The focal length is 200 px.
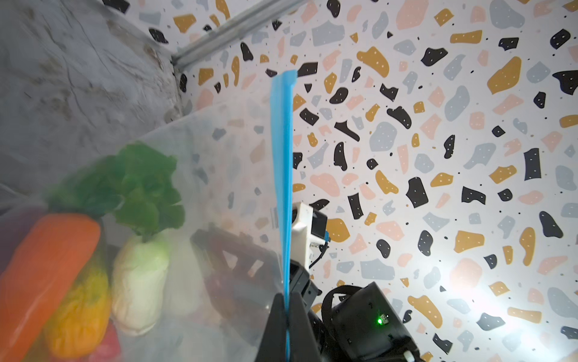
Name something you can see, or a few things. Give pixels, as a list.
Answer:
- light blue zipper [283, 175]

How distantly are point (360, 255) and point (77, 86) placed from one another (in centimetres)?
58.3

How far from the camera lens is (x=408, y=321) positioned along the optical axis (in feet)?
1.440

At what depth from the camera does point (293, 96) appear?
0.482m

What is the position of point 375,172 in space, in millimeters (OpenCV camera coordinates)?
(199, -36, 446)

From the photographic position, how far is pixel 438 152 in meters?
0.413

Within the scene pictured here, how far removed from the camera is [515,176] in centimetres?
38.4

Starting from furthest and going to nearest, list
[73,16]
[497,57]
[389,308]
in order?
1. [497,57]
2. [73,16]
3. [389,308]

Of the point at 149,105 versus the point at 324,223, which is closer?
the point at 324,223

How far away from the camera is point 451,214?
41.5 centimetres

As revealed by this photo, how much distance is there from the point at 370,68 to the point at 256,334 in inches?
19.20

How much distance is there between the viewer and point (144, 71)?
0.420 metres

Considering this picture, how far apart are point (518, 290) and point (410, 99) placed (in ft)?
1.319

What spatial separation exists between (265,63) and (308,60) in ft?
0.348

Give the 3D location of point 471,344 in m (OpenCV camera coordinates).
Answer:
(0.377, 0.289, 0.408)

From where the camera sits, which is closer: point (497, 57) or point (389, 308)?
point (389, 308)

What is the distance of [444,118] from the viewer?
40.6 cm

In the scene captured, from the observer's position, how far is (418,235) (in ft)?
1.417
